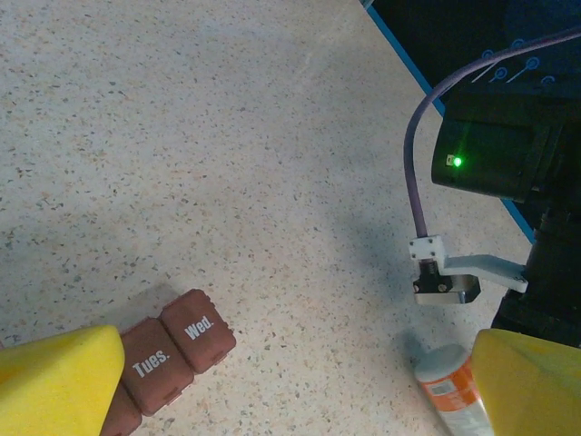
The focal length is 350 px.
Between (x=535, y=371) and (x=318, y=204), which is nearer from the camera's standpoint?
(x=535, y=371)

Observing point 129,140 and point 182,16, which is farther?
point 182,16

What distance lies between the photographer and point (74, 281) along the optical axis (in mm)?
187

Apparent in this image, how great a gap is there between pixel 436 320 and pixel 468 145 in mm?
180

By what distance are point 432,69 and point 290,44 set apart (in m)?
0.340

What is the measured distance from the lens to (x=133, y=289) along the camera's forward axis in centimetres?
20.1

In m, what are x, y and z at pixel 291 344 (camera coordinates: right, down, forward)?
(0.001, 0.086, 0.238)

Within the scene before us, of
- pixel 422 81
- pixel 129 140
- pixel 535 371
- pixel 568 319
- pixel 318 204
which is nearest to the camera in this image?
pixel 535 371

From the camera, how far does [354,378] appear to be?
0.252 meters

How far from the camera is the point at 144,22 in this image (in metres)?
0.309

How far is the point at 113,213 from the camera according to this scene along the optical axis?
8.46 inches

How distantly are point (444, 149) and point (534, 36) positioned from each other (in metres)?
0.456

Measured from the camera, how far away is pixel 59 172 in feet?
0.687

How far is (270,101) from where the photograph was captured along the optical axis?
13.83 inches

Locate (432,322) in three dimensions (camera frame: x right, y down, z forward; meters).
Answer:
(0.132, 0.097, 0.326)

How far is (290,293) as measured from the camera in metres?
0.257

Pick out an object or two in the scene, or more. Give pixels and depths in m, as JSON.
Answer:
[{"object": "white bottle", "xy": [449, 386], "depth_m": 0.250}]
